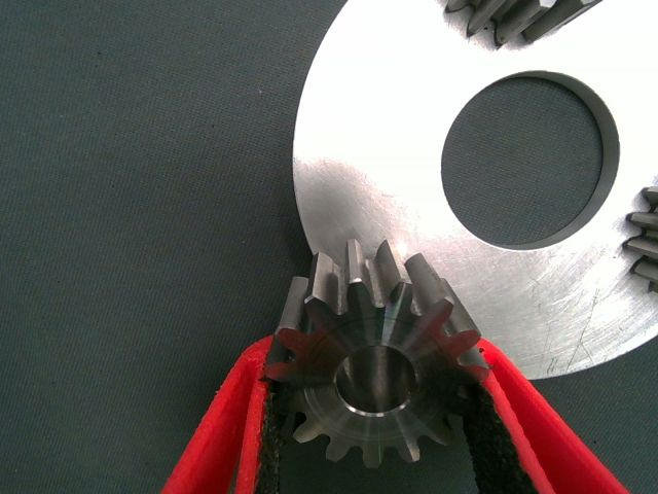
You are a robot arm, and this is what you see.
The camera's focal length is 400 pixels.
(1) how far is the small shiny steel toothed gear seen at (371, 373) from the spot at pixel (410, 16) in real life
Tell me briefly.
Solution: 3.6 in or so.
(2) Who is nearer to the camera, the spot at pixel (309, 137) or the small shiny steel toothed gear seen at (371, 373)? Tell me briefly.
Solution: The small shiny steel toothed gear seen at (371, 373), by the look of it.
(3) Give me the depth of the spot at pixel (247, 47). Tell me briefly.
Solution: 4.5 in or so.
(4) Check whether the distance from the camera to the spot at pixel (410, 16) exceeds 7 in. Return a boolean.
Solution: False
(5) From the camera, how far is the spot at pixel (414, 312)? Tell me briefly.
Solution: Looks like 2.8 in.
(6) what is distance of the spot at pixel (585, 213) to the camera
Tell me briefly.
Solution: About 4.7 in.
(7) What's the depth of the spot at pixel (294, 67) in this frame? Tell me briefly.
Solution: Close to 4.5 in.
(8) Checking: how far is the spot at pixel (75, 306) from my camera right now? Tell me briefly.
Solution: Depth: 5.3 in.
